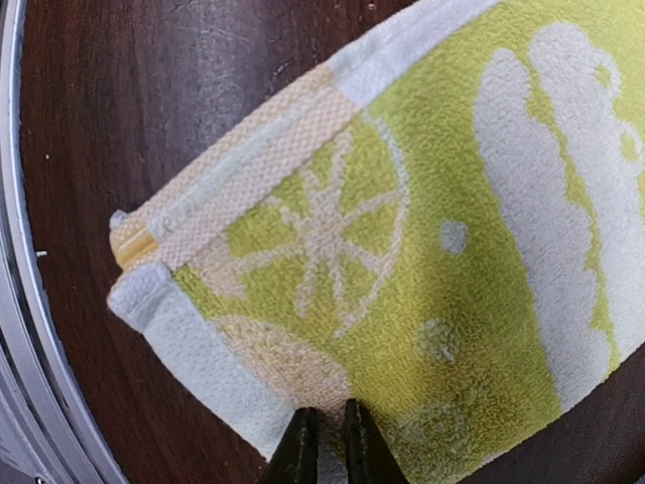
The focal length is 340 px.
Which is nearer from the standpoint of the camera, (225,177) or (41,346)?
(225,177)

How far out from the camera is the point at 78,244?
0.087 metres

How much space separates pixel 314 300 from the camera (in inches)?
3.12

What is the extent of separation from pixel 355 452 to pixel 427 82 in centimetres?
8.6

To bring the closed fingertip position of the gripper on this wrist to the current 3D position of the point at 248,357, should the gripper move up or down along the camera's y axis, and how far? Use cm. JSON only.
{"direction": "up", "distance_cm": 2.4}

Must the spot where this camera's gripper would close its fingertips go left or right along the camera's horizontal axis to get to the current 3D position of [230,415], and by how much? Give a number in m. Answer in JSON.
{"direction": "left", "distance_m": 0.030}

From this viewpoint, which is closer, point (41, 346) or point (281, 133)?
point (281, 133)

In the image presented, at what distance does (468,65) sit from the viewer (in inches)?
2.69

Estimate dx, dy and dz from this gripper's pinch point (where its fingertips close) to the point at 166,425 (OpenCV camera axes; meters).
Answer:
(-0.059, 0.012, 0.009)

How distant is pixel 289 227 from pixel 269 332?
27 millimetres

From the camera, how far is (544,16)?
0.063 metres

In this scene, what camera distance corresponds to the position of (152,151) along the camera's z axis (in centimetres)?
8.0

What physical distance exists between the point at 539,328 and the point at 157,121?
118mm

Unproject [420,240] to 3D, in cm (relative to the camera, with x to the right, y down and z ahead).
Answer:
(2.2, 0.0, 7.7)

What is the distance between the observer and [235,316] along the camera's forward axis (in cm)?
8.0

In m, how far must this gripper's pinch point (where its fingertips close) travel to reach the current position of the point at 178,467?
0.072

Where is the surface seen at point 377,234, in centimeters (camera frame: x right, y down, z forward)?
(1.1, -0.1, 7.6)

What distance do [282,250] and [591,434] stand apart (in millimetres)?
146

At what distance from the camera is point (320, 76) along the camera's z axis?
2.78 inches

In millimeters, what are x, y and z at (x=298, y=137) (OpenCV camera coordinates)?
(-6, -22, 72)

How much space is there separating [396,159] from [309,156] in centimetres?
1.9

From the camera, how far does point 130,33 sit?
7.2cm

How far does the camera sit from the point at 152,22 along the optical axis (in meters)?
0.071

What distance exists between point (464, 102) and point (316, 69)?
0.114ft
